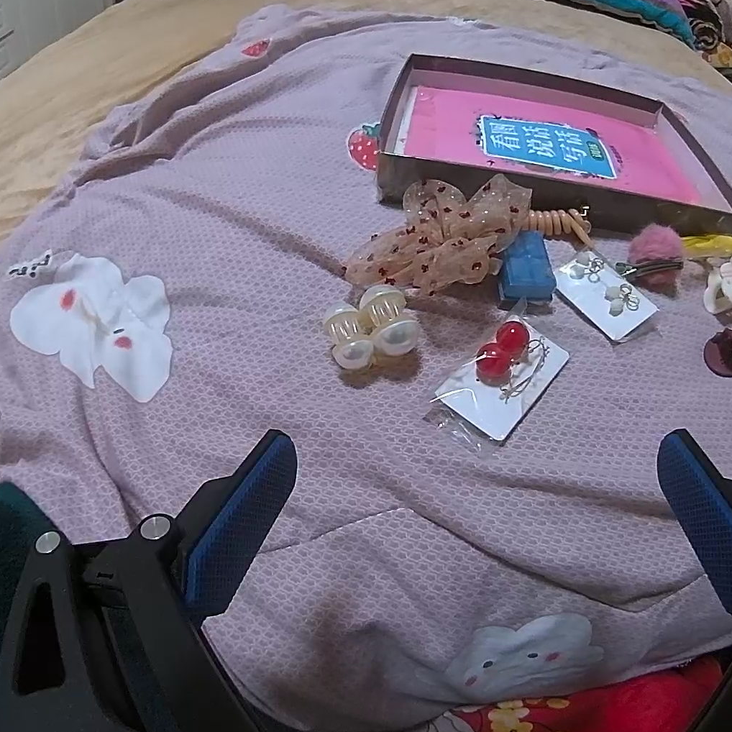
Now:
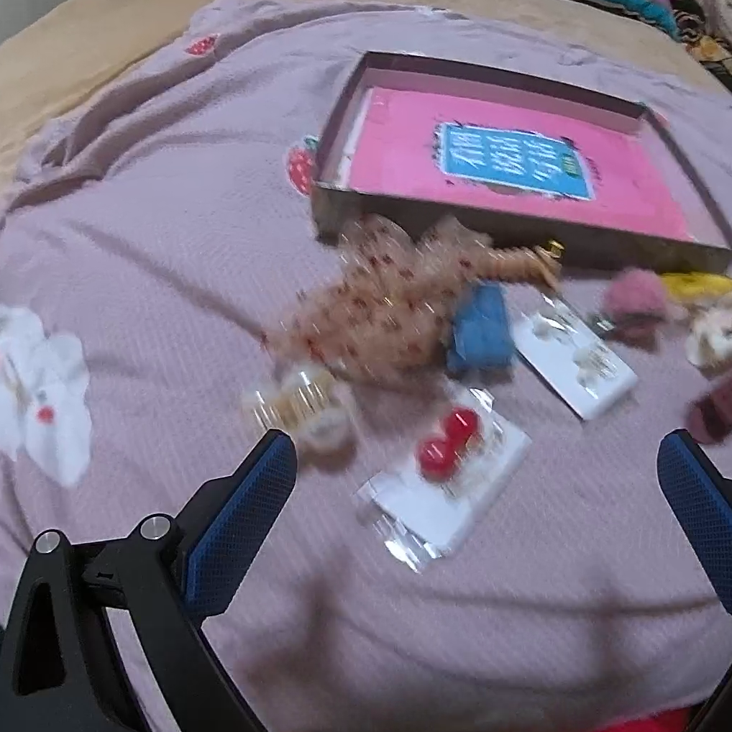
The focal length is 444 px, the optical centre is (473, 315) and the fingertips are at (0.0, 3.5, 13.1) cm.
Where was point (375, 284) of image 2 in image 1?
[436, 229]
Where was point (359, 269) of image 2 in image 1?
[423, 219]
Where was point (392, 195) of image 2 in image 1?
[448, 162]
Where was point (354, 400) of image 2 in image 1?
[419, 324]
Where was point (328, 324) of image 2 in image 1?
[399, 257]
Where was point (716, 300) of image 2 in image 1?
[728, 257]
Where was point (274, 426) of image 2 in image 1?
[353, 337]
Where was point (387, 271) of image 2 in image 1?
[447, 218]
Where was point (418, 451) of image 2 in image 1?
[475, 358]
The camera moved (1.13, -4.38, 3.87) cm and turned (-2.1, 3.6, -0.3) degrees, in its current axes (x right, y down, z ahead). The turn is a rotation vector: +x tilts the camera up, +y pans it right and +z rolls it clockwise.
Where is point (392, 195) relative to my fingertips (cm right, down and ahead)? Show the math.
Match in image 1: (448, 162)
Lens distortion: small
Corrected for the turn = (448, 162) rotated by (2.1, -3.6, 0.3) degrees = (420, 142)
Parallax in y = 142 - 195 = -53 px
Pixels from centre = 142 - 315 = -173 px
Depth = (focal length * move down - pixels from centre * move ahead) / parallax = (444 * (-4.38) - (-173) * 3.87) / (-53) = (-1944.72 - (-669.51)) / (-53) = -1275.21 / (-53) = 24.1 cm
Right of the camera: about -4.5 cm
Down from the camera: about -6.7 cm
Offset = (right, down, depth) - fingertips = (-4.5, -6.7, 24.1) - (0.0, 3.5, 13.1) = (-4.5, -10.2, 11.0) cm
Between the fingers? no
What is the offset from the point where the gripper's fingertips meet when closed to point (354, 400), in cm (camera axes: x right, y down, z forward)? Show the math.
Match in image 1: (419, 324)
Lens distortion: small
Corrected for the turn = (419, 324) rotated by (2.1, -3.6, 0.3) degrees = (390, 307)
Parallax in y = 307 - 400 = -93 px
Pixels from centre = 307 - 315 = -8 px
Depth = (focal length * move down - pixels from centre * move ahead) / parallax = (444 * (-4.38) - (-8) * 3.87) / (-93) = (-1944.72 - (-30.96)) / (-93) = -1913.76 / (-93) = 20.6 cm
Right of the camera: about -5.7 cm
Down from the camera: about 4.1 cm
Offset = (right, down, depth) - fingertips = (-5.7, 4.1, 20.6) - (0.0, 3.5, 13.1) = (-5.7, 0.6, 7.5) cm
Between the fingers? no
